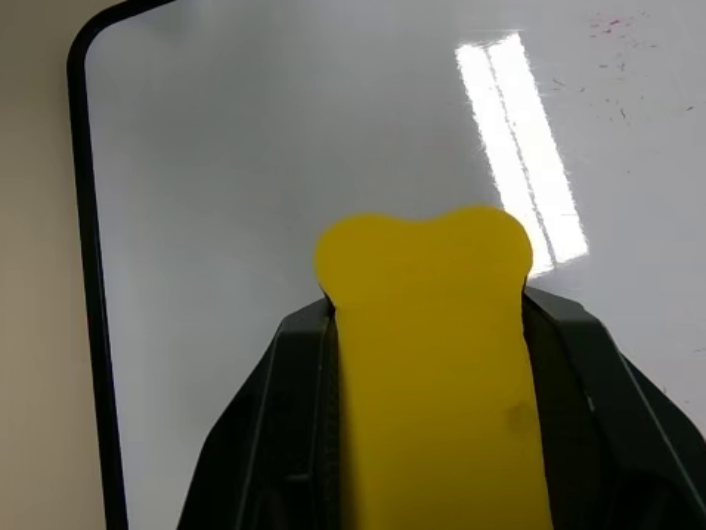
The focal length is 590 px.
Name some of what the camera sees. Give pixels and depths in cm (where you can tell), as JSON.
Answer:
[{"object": "yellow eraser", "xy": [429, 397], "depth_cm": 8.4}, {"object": "drawings", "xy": [610, 24]}]

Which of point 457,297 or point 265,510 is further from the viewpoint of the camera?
point 457,297

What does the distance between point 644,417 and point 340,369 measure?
1.62 inches

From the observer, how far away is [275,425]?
67 mm

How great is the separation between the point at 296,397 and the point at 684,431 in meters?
0.04

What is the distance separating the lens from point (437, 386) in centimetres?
8.4

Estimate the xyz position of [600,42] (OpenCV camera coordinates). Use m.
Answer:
(0.055, -0.049, 0.127)

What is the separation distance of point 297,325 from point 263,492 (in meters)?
0.03

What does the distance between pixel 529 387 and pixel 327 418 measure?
31 millimetres

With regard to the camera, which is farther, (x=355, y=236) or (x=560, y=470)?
(x=355, y=236)

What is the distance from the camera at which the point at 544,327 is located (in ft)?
0.27

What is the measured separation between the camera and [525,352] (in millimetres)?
85

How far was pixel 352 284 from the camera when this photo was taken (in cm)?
9.2

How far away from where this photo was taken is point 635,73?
0.410 ft

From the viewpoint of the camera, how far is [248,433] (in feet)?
0.22

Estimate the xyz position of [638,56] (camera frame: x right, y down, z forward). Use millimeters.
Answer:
(63, -46, 125)

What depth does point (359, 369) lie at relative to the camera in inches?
3.40
